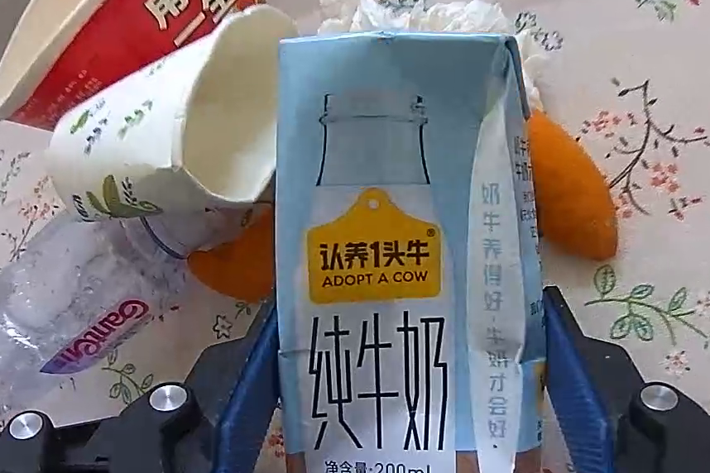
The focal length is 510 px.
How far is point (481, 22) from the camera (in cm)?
17.7
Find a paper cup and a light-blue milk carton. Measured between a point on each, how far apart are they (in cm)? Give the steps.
Paper cup: at (179, 139), depth ≈ 11.1 cm
Light-blue milk carton: at (405, 206), depth ≈ 10.2 cm
Difference across the image ≈ 5.6 cm
Depth difference = 11.1 - 10.2 = 0.9 cm
Total distance = √(difference across the image² + depth difference²) = √(5.6² + 0.9²) = 5.7 cm
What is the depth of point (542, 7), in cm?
20.5
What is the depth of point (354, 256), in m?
0.101
